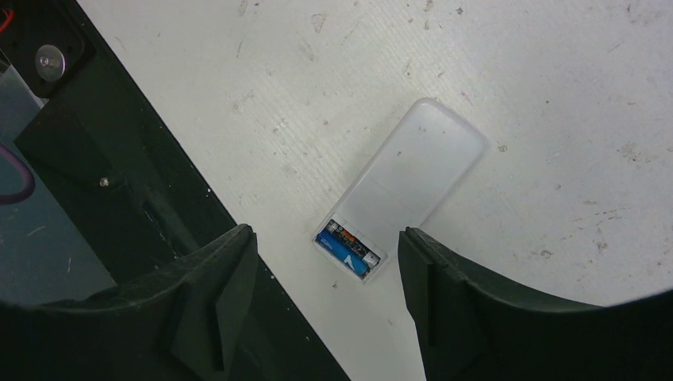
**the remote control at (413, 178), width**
About 5.3 centimeters.

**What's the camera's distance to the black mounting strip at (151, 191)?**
About 29.0 centimeters.

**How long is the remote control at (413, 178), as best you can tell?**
About 13.0 centimeters.

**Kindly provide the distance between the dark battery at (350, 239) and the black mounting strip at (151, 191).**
About 17.5 centimeters.

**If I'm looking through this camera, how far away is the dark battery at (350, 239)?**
About 24.5 centimeters.

